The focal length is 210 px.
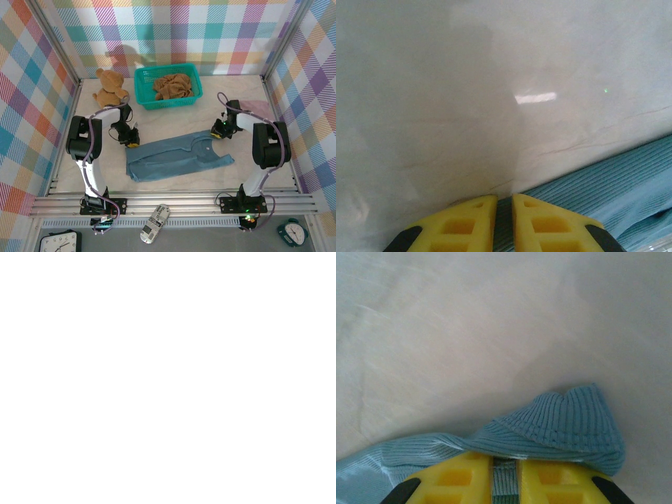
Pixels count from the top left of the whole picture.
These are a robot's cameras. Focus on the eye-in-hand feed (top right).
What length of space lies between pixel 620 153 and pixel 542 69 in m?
0.07

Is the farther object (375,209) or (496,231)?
(496,231)

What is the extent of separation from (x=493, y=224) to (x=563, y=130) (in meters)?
0.04

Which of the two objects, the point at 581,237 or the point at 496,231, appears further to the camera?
the point at 496,231

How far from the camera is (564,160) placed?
89mm

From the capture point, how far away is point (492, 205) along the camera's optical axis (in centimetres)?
8.0

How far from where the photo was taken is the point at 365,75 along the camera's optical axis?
1.71 inches

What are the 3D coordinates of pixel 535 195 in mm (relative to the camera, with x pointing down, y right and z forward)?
(32, 16, 94)

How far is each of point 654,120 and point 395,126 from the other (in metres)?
0.10

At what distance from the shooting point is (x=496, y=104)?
5.9 centimetres

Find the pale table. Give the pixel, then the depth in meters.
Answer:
(467,94), 0.054 meters

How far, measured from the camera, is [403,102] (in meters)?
0.05

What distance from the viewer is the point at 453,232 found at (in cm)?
7.1

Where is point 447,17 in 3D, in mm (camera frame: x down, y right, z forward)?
(-22, -11, 42)

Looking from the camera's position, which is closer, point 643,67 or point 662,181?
point 643,67

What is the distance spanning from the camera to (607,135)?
0.288ft

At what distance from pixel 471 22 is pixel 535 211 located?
63mm

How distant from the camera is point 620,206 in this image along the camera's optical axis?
4.68 inches
